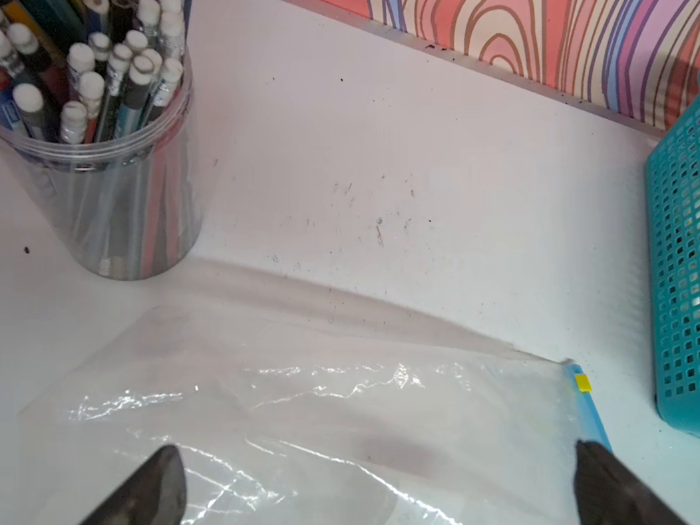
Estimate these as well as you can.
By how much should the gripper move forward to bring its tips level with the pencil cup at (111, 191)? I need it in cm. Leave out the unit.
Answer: 12.6
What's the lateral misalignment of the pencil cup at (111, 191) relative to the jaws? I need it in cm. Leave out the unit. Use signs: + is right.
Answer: -12.2
